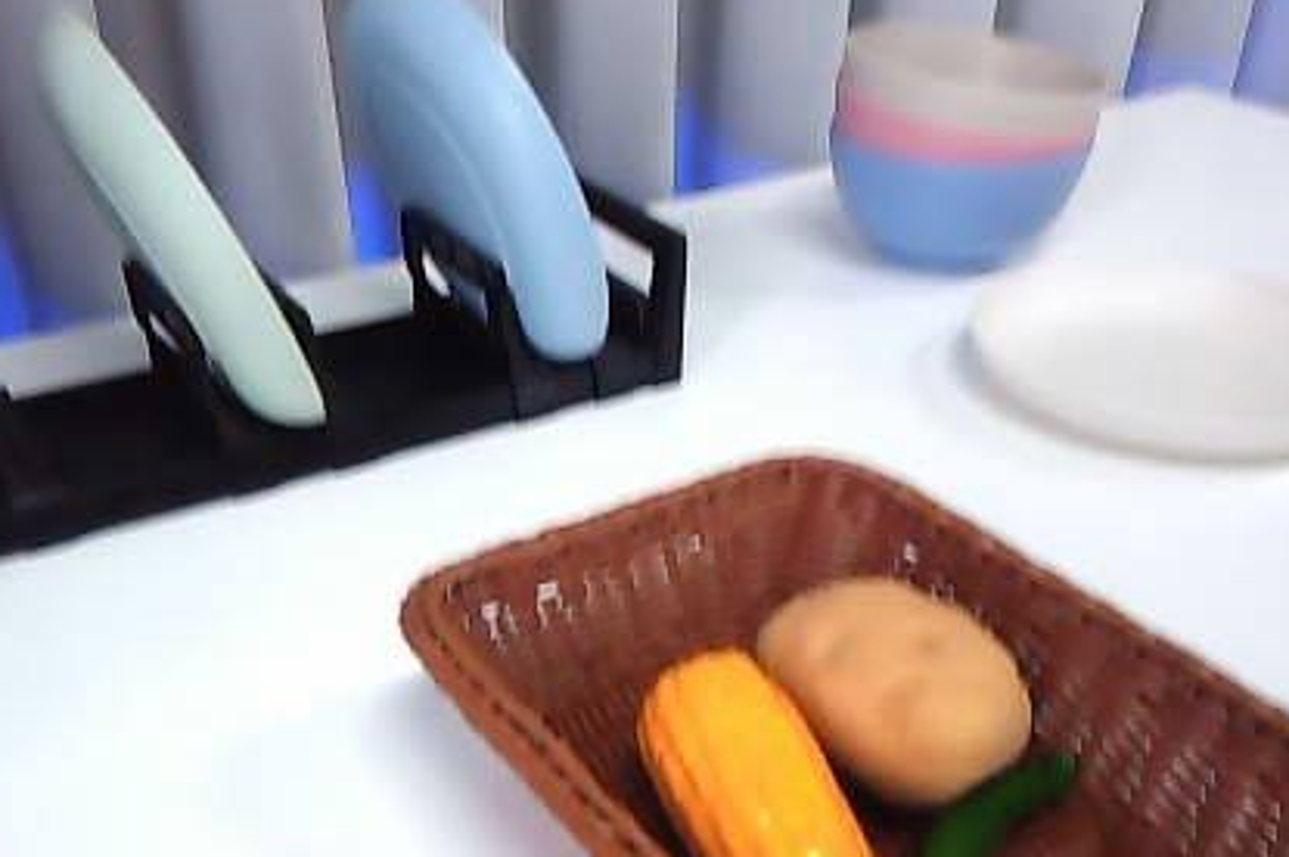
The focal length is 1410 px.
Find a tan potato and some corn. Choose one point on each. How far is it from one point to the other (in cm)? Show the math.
Tan potato: pixel (914, 697), depth ≈ 39.9 cm
Corn: pixel (734, 756), depth ≈ 39.2 cm
Offset across the image ≈ 5.4 cm
Depth offset = 39.9 − 39.2 = 0.7 cm
Total distance = √(offset across the image² + depth offset²) = √(5.4² + 0.7²) = 5.4 cm
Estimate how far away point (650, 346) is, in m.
0.70
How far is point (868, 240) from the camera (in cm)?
84.0
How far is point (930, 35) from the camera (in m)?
0.85
